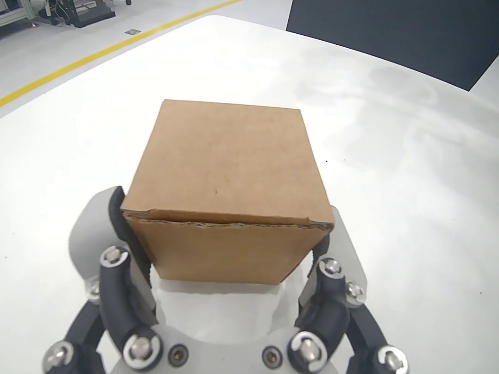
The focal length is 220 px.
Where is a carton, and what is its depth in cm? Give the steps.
Location: (228, 186)
Edge pixels: (130, 187), (328, 199)
Span in the image = sqrt((328 - 130)**2 + (199 - 187)**2) = 198 px
True span ~ 8.4 cm
Depth = focal length * true span / span in the image = 220 * 8.4 / 198 = 9.3 cm
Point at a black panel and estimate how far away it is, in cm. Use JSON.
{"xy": [399, 10], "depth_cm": 67.8}
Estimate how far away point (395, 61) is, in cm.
78.6
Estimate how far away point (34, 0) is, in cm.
203.8
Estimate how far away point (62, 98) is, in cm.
26.6
